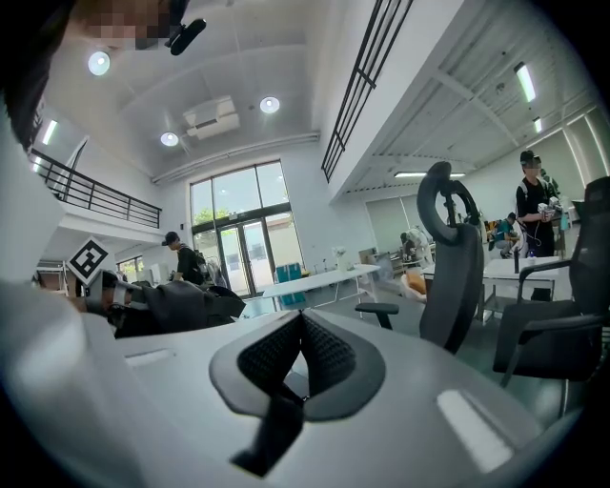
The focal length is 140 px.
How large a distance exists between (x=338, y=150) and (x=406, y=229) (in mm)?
3310

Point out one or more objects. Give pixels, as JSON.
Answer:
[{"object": "bag", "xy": [172, 306]}, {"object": "chair", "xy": [452, 256]}]

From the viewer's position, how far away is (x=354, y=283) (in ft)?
11.55

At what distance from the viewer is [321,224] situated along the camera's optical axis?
416.8 cm

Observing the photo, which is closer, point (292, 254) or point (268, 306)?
point (268, 306)

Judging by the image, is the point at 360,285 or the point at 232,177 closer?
the point at 360,285

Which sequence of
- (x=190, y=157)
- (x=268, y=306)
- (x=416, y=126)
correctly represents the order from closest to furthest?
(x=416, y=126) < (x=268, y=306) < (x=190, y=157)

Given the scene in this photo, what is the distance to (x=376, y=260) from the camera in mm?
3417

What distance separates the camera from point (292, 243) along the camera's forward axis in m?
4.31

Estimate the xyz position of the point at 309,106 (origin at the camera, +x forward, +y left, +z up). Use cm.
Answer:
(307.3, -18.3, 363.8)

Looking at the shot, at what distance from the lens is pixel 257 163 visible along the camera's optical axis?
14.484 feet

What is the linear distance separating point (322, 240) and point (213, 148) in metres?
4.52

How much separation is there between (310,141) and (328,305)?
16.170ft

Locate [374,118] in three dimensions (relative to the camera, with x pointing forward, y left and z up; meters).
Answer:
(1.498, -0.974, 1.659)

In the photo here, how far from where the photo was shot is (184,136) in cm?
299.9

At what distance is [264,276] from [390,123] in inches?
174.23

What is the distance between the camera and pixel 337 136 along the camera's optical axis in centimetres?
279.3

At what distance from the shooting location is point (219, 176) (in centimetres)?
441.1
